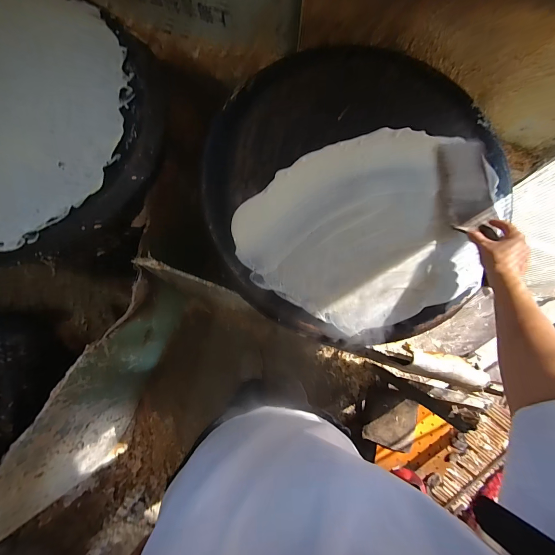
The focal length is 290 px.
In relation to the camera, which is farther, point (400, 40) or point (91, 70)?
point (400, 40)

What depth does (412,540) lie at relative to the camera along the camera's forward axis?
185 millimetres

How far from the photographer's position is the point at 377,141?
575 mm

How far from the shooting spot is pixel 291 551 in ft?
0.611

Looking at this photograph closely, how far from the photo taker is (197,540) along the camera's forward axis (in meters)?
0.205

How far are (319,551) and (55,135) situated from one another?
73.9cm

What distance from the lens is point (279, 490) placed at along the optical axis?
9.38 inches

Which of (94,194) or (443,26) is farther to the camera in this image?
(443,26)

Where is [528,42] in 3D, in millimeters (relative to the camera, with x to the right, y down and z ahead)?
(541, -506, 618)

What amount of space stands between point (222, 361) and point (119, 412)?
0.406 meters

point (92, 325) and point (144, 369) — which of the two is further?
point (144, 369)

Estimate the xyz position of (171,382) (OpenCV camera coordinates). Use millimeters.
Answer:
(-445, 441, 1206)

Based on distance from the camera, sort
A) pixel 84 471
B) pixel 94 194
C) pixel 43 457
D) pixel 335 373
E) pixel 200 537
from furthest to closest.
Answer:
pixel 335 373 > pixel 84 471 > pixel 43 457 > pixel 94 194 > pixel 200 537

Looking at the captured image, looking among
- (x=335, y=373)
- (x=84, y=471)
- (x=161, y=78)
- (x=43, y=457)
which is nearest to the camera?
(x=161, y=78)

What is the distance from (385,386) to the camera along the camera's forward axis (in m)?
1.039

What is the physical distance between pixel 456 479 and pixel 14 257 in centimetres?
143.2

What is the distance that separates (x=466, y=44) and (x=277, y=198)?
0.575 metres

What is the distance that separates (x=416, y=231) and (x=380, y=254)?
0.086 m

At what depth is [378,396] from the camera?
1.016m

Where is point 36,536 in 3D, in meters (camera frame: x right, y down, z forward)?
(-0.771, 0.828, 0.917)

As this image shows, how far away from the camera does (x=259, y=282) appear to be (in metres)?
0.547

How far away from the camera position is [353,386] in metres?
1.220

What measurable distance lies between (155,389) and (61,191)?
903 millimetres
